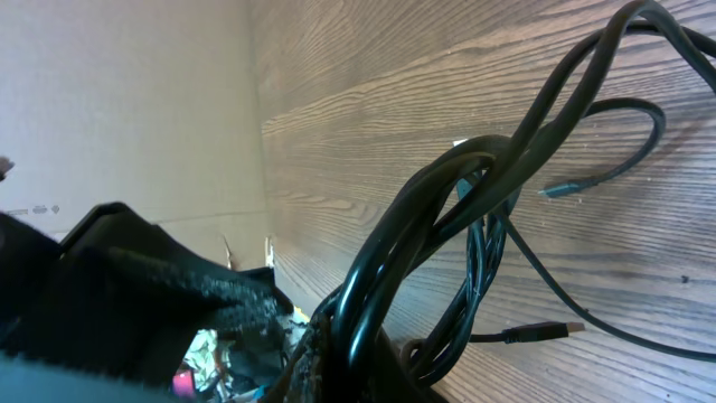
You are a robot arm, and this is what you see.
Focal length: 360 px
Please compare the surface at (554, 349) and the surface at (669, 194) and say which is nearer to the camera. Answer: surface at (669, 194)
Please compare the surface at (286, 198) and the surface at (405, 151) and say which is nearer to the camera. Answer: surface at (405, 151)
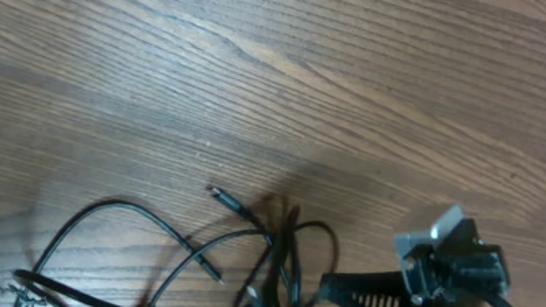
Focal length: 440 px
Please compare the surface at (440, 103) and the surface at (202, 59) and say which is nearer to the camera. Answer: surface at (202, 59)
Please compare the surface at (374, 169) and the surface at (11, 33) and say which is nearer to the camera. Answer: surface at (11, 33)
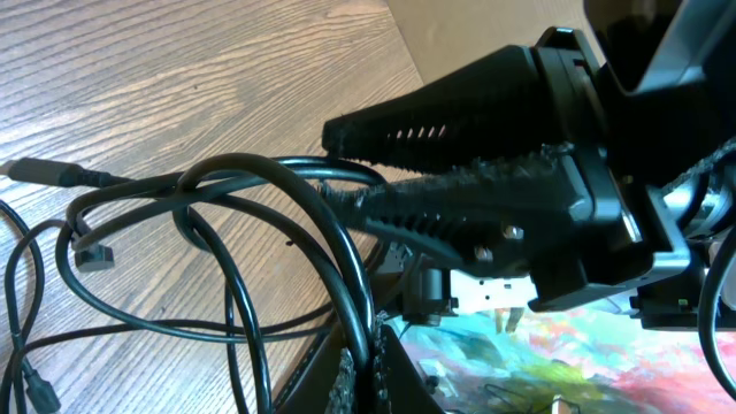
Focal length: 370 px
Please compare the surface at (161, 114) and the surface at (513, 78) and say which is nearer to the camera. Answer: surface at (513, 78)
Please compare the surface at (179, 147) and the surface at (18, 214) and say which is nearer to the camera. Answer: surface at (18, 214)
